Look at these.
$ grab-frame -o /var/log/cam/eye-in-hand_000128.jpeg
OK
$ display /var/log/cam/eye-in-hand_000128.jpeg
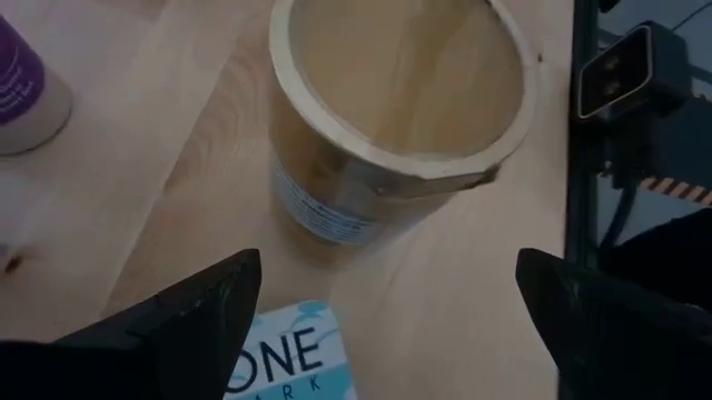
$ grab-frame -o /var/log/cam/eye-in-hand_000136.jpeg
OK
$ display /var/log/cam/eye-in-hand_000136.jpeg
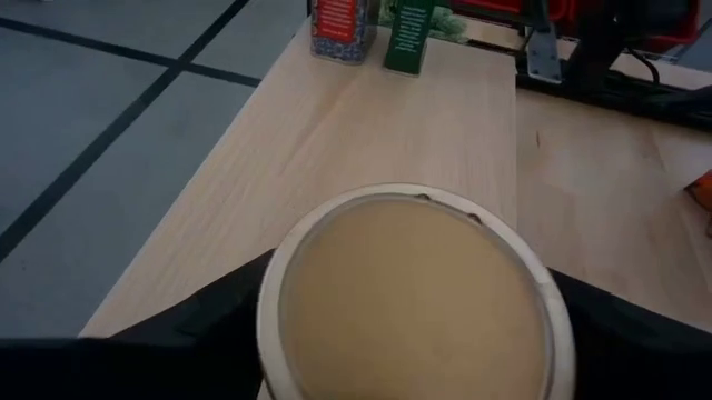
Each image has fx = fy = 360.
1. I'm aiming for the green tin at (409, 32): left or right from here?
Right!
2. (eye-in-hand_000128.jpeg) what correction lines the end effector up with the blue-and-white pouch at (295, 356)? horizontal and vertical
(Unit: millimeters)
35 mm left and 50 mm down, roughly.
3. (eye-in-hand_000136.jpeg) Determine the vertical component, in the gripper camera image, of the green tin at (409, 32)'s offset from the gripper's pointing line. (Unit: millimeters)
Roughly 85 mm up.
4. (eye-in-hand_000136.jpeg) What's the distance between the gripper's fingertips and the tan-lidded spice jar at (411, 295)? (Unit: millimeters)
My estimate: 28 mm.
